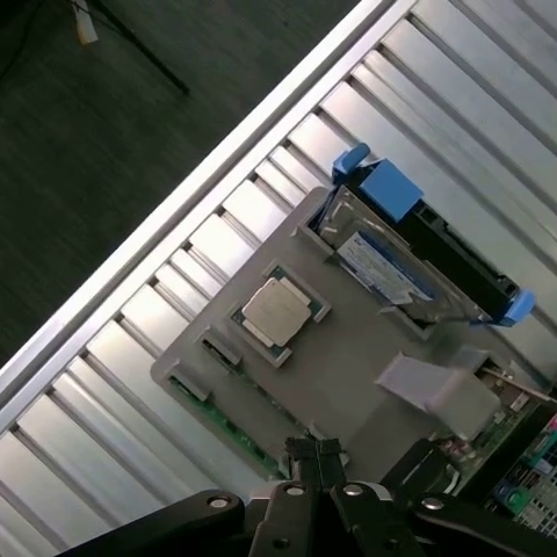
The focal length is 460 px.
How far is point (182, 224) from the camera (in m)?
0.379
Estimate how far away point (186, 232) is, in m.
0.378
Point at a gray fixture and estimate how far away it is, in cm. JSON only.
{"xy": [356, 366], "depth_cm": 36.6}
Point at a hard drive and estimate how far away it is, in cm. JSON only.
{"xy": [403, 261], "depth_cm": 24.6}
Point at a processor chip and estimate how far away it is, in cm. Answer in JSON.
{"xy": [279, 311], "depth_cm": 35.4}
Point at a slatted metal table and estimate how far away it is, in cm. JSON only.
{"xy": [525, 105], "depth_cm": 39.7}
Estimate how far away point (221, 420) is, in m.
0.344
